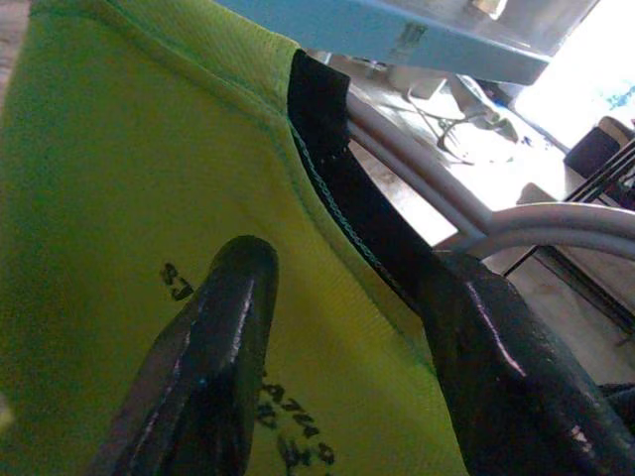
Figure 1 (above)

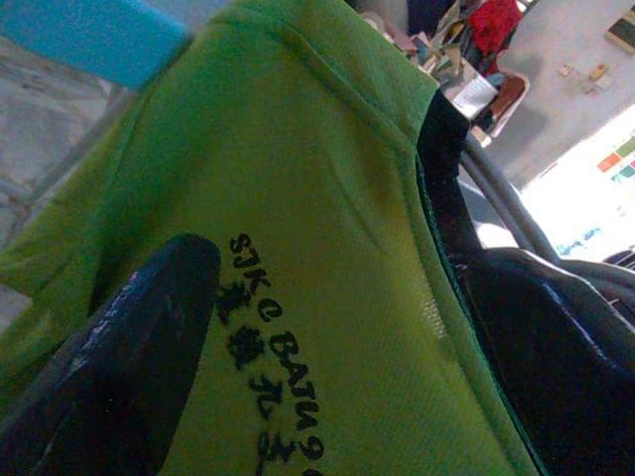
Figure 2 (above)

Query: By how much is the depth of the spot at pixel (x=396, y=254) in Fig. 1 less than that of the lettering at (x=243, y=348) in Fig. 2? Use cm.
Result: 6.1 centimetres
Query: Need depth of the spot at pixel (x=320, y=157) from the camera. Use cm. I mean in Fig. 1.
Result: about 10.4 centimetres
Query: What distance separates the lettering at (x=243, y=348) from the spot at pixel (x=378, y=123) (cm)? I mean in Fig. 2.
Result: about 10.3 centimetres
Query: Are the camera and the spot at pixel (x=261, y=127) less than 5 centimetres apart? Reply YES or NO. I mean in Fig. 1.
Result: NO
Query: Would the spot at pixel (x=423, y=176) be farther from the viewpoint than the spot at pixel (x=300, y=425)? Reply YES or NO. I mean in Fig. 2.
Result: NO
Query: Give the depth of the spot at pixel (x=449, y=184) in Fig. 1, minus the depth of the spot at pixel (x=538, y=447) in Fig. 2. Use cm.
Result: 3.0 centimetres
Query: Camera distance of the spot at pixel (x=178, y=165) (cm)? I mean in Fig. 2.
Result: about 16.5 centimetres
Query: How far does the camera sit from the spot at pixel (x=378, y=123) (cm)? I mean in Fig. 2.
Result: about 12.6 centimetres
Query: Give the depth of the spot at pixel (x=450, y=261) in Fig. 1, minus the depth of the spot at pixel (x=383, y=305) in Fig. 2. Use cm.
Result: -2.6 centimetres
